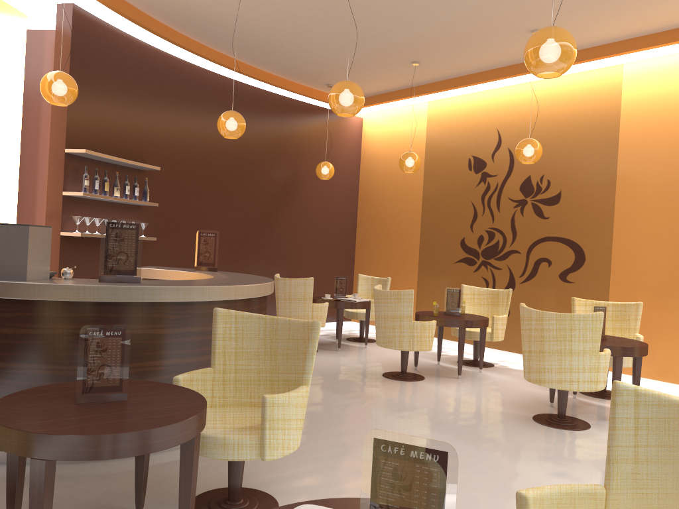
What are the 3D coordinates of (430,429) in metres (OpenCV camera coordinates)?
(0.73, 1.40, 4.72)

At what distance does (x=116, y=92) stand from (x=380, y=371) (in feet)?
14.7

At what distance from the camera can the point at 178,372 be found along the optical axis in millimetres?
3872

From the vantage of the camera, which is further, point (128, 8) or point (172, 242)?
point (172, 242)

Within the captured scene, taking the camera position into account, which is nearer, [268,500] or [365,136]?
[268,500]

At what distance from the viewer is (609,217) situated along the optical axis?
7.26m

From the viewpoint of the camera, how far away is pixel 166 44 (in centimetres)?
748

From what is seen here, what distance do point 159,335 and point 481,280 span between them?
19.2 feet

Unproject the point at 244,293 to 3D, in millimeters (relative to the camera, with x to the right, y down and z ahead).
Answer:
(-689, 281, 4259)

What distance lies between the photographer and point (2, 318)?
3.47 metres

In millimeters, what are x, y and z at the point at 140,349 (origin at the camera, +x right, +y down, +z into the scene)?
(-1256, 600, 3706)

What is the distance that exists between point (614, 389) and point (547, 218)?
6.30 meters

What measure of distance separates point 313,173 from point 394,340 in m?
4.38

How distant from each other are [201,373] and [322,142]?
23.8ft

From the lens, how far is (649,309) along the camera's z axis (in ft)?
22.6

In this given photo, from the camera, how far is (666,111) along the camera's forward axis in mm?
6820

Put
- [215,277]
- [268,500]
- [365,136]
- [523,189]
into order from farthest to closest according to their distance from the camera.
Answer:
1. [365,136]
2. [523,189]
3. [215,277]
4. [268,500]

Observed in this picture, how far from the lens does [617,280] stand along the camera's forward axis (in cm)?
717

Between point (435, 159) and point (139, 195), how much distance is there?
181 inches

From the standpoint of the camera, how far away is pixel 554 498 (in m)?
1.87

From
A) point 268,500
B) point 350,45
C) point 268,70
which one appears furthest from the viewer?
point 268,70

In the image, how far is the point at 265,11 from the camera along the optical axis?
656 cm

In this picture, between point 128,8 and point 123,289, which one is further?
point 128,8
